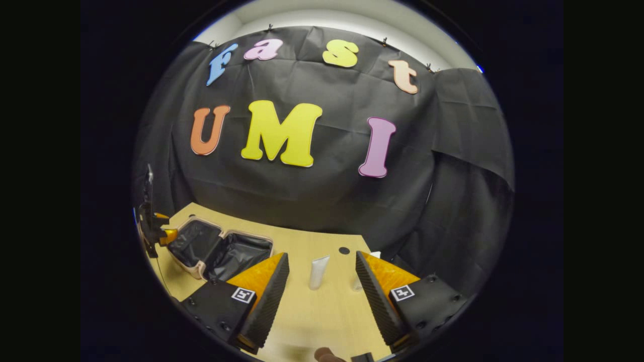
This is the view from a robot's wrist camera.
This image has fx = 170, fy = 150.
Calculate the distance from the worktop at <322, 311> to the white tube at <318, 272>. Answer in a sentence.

My estimate is 17.6cm.

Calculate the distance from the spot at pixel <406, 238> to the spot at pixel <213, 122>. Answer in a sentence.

My estimate is 139.7cm.

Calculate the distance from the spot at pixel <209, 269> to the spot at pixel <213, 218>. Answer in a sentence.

My estimate is 43.9cm.

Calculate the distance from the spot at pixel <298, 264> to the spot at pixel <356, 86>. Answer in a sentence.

My estimate is 94.7cm.

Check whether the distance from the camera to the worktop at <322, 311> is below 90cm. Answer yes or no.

Yes

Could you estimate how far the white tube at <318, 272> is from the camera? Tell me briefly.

Roughly 43.8cm from the viewpoint.

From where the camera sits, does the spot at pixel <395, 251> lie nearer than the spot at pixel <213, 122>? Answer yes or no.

No

